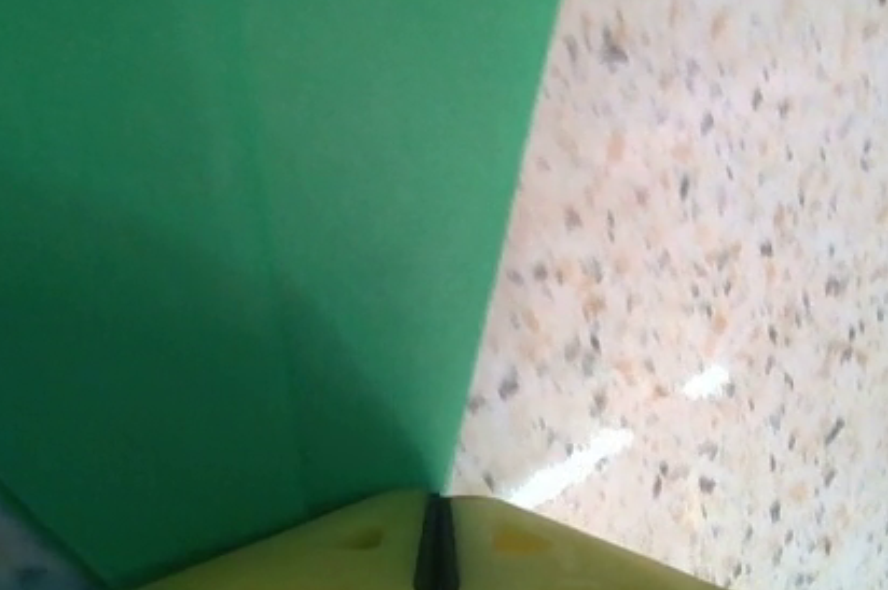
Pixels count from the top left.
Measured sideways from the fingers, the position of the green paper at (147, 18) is 0.023 m to the left.
